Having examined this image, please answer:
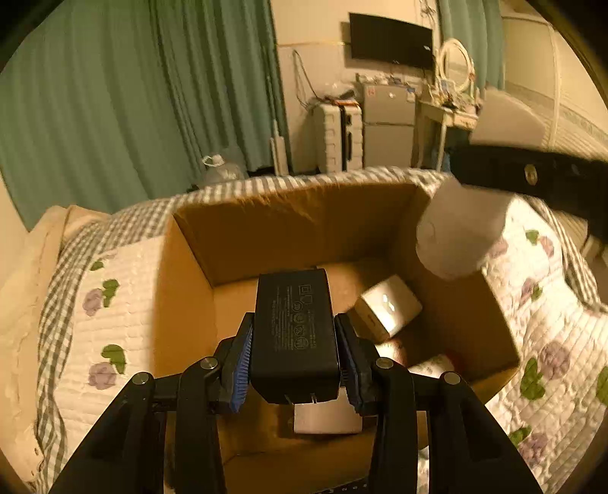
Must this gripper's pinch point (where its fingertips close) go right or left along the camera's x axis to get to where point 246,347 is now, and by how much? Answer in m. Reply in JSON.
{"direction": "left", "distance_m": 0.020}

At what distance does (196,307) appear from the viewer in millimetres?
177

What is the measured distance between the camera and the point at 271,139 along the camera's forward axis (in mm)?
1834

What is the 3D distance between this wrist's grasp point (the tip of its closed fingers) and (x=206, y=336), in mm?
96

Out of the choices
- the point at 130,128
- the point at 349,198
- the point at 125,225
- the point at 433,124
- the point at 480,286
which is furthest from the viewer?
the point at 433,124

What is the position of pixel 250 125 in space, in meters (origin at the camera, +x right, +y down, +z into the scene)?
(-0.379, -1.143, 1.737)

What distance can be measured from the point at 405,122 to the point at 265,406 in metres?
1.820

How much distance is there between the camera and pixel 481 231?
0.254 feet

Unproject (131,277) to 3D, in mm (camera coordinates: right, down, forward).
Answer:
(-216, 22, 254)

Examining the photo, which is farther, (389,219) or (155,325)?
(389,219)

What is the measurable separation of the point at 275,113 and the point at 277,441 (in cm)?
206.0

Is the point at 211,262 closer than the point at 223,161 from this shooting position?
Yes

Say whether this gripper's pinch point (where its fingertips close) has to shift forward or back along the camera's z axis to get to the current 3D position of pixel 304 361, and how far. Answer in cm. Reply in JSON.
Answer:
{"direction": "back", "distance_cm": 4.4}

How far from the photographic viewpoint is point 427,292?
20.3 centimetres

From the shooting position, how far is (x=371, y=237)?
0.240 m

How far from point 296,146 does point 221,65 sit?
0.989 meters

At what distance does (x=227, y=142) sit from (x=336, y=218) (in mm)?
1970

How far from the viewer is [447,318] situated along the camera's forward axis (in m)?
0.174

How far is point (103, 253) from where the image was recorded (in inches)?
11.23

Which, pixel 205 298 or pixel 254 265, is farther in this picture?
pixel 254 265

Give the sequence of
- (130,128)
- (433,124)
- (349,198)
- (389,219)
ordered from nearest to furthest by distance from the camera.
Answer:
(349,198)
(389,219)
(130,128)
(433,124)

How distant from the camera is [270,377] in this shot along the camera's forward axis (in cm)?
8.4

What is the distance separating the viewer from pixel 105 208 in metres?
0.880

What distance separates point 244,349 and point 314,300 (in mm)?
41

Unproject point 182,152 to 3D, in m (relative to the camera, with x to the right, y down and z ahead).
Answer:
(-0.973, -0.934, 1.704)

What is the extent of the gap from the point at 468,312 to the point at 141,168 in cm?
160.4

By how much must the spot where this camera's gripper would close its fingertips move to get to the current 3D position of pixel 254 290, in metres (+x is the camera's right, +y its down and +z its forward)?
(-0.042, -0.004, 0.111)
